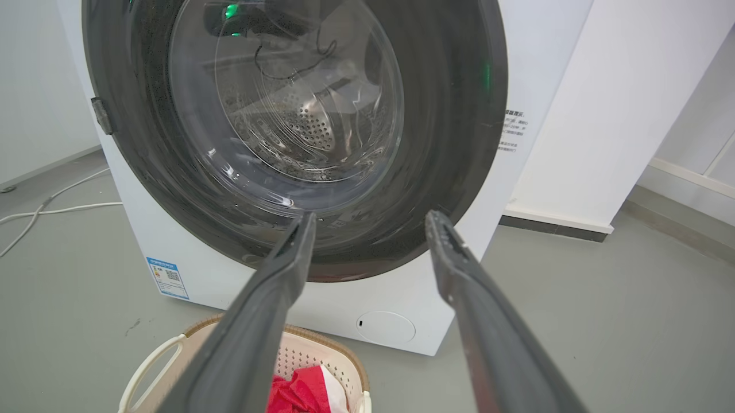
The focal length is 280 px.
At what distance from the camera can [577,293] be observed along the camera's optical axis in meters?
0.793

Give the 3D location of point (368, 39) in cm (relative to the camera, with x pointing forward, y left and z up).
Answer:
(30.9, -0.4, 18.0)

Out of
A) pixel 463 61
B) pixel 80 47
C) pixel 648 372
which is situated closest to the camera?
pixel 463 61

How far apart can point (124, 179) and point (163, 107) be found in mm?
189

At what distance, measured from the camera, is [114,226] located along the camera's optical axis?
0.861 meters

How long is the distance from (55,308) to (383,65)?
0.873m

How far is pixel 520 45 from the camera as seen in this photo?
11.07 inches

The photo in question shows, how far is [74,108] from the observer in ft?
3.334

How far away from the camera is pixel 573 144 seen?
871 mm

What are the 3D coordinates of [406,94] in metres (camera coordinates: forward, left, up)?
(0.303, -0.044, 0.117)

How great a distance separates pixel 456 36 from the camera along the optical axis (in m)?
0.251

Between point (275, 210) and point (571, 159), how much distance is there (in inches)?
36.91

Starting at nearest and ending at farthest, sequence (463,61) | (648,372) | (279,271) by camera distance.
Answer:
(279,271) < (463,61) < (648,372)

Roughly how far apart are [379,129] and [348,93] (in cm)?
6.3

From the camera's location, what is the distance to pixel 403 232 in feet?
1.225

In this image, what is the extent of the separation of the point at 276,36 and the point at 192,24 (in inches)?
3.84

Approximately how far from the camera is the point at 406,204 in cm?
36.0

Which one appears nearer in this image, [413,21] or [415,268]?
[413,21]

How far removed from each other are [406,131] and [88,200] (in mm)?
1204

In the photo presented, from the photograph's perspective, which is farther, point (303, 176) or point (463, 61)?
point (303, 176)

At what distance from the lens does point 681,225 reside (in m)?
1.068

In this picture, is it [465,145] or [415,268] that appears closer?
[465,145]

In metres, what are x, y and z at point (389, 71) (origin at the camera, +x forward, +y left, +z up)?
(0.312, -0.027, 0.146)
